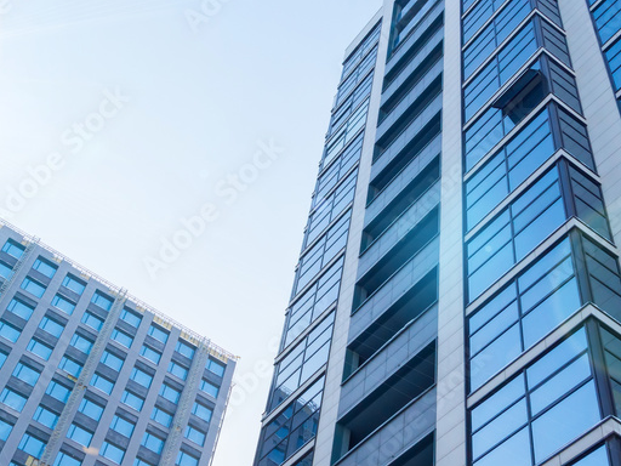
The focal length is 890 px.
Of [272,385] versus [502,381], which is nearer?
[502,381]

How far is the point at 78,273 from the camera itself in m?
77.3

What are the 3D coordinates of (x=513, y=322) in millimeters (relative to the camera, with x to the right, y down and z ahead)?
(5167, 2261, 22607)

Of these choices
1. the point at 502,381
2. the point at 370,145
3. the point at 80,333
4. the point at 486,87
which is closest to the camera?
the point at 502,381

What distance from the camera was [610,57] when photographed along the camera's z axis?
29591 mm

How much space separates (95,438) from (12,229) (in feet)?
66.7

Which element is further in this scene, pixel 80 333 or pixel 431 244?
pixel 80 333

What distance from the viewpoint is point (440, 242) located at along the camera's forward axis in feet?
95.8

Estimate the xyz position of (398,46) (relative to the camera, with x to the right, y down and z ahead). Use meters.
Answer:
(4.90, -10.37, 49.16)

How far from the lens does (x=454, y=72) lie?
37.8 metres

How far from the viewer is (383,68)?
48.2 m

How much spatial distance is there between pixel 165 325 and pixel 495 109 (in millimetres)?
52664

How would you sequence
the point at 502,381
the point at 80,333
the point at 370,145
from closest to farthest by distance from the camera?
the point at 502,381 < the point at 370,145 < the point at 80,333

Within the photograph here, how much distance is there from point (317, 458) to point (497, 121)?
12939mm

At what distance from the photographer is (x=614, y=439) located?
56.3ft

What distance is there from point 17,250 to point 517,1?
5265cm

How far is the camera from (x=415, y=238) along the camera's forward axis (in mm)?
31698

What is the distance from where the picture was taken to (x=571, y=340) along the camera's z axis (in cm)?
2013

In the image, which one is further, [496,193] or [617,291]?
[496,193]

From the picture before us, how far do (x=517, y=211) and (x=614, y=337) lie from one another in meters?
6.66

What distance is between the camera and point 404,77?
44053 mm

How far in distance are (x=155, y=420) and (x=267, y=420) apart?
1578 inches

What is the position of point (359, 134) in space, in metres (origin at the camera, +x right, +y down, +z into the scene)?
(2.51, -5.05, 45.21)
